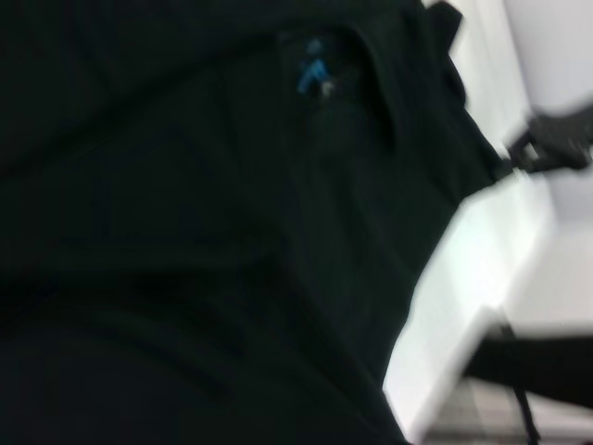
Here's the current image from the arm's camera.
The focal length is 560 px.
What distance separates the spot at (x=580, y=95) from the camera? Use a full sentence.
The camera is separated from the spot at (x=580, y=95) by 0.759m.
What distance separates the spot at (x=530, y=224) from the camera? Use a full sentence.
The camera is separated from the spot at (x=530, y=224) by 0.679m.
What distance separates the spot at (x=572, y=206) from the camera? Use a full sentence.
The camera is separated from the spot at (x=572, y=206) by 0.810m.
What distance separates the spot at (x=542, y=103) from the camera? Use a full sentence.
The camera is separated from the spot at (x=542, y=103) by 0.787m.
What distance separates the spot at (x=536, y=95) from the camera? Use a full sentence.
The camera is separated from the spot at (x=536, y=95) by 0.787m.
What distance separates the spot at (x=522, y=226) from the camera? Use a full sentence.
The camera is separated from the spot at (x=522, y=226) by 0.647m.
